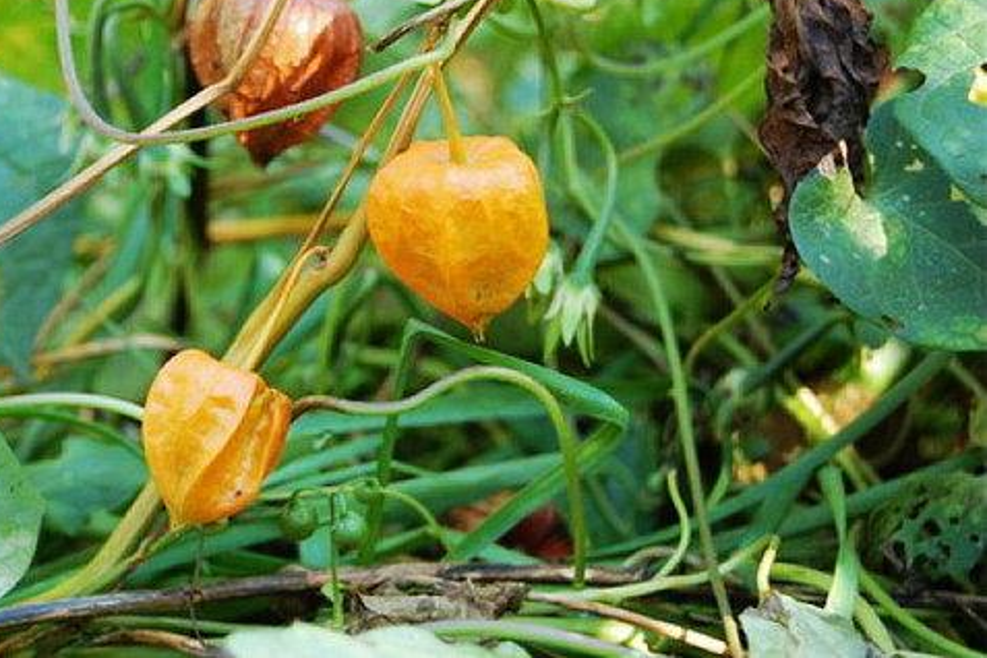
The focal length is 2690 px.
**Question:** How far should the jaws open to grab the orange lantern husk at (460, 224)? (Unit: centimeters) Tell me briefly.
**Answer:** A gripper closing on the orange lantern husk at (460, 224) needs an opening of about 4.5cm.

